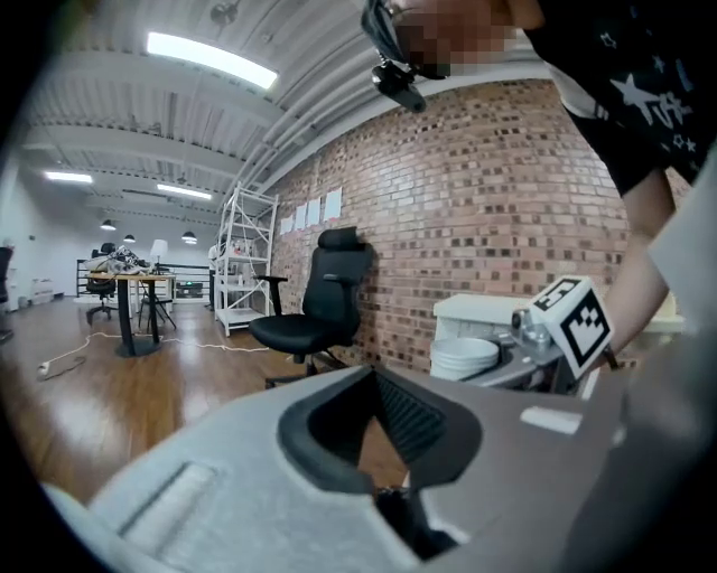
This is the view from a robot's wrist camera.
How far away does the white rack at [249, 259] sit from the point where this was shot?
About 187.5 cm
Depth estimate for the point at [221, 269], please.
About 226.6 cm
Is the camera closer to the point at [249, 215] than to the point at [424, 293]?
Nope
what is distance of the point at [363, 186] to the camera
About 120.5 cm
How far away does the point at [453, 409] sit from the point where this was shot?
About 5.2 cm
Of the two, the point at [485, 376] and the point at [224, 401], which is closest to the camera?
The point at [485, 376]
What's the as-the-crow-flies distance from the point at [363, 186] to the white rack at [249, 259]?
About 164.7 cm
